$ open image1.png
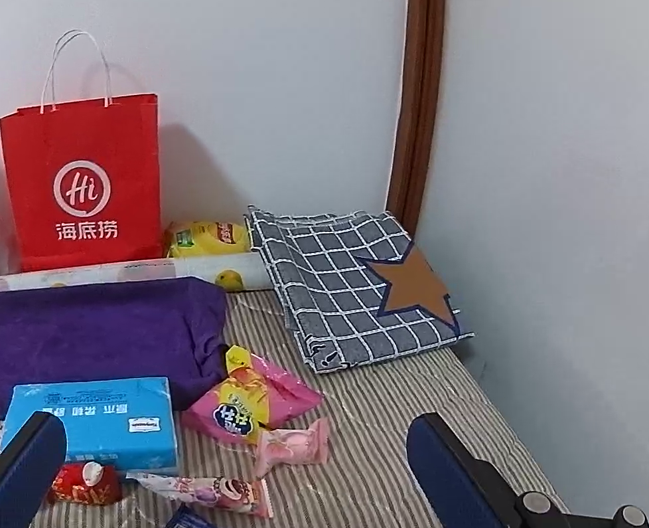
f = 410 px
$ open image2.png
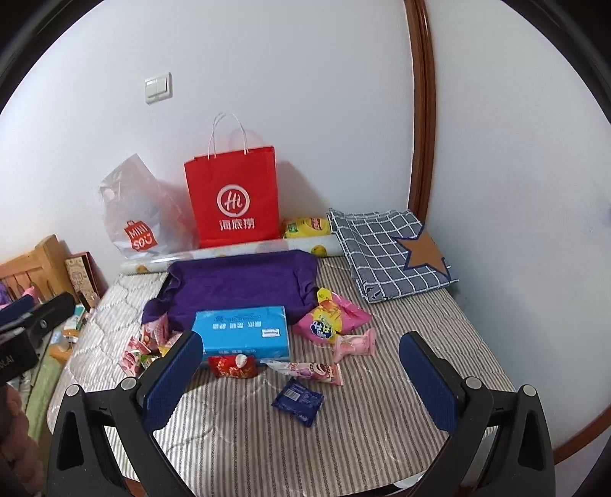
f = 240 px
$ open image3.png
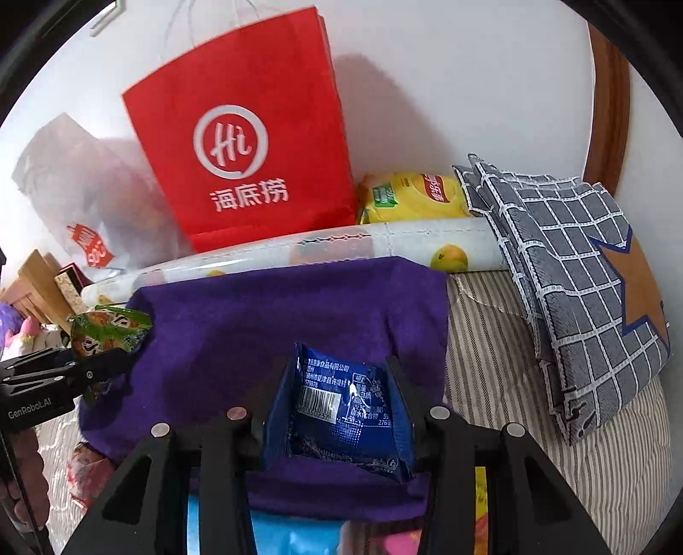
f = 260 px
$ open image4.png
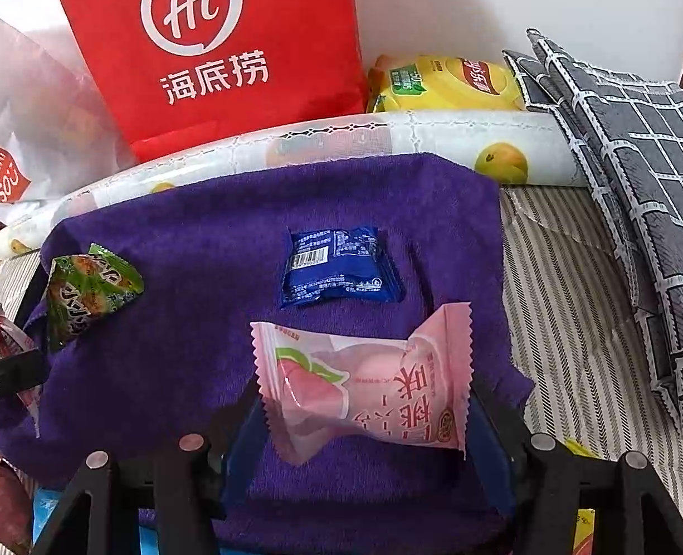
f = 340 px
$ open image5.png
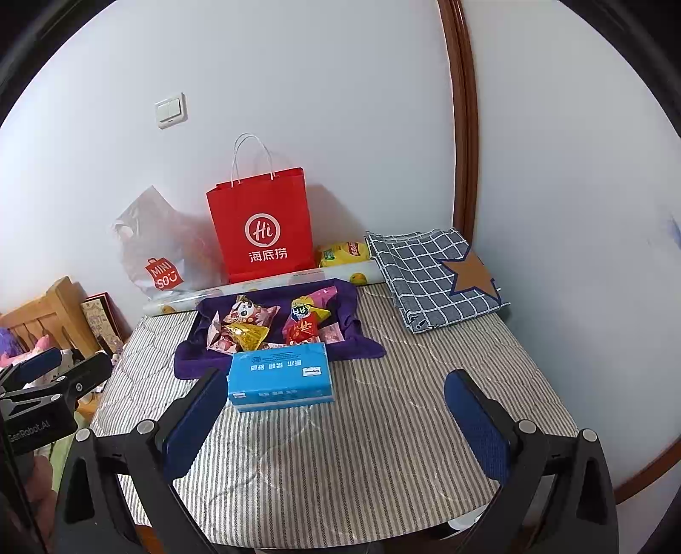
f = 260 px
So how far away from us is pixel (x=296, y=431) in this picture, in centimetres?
34 cm

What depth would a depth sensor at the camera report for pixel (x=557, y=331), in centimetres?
42 cm

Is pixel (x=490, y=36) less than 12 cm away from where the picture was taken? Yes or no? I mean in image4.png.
no

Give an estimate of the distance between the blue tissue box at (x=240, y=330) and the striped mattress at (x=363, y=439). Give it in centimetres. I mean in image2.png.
24 cm

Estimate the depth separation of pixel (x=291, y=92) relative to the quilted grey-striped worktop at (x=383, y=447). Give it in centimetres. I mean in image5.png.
19 cm

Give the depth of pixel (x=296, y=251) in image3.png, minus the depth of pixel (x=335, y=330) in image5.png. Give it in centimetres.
-23 cm

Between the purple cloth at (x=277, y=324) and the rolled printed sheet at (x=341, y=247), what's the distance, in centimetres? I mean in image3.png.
9 cm

